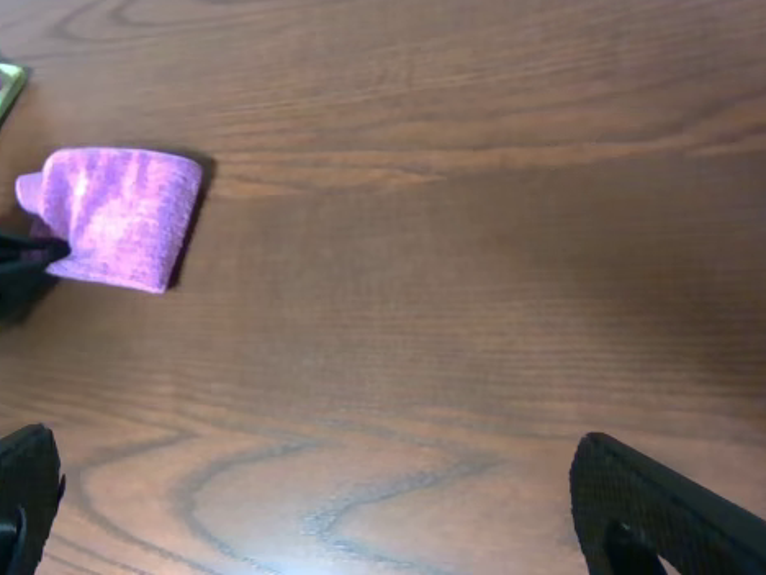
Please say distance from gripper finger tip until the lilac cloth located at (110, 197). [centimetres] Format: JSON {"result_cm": 36.8}
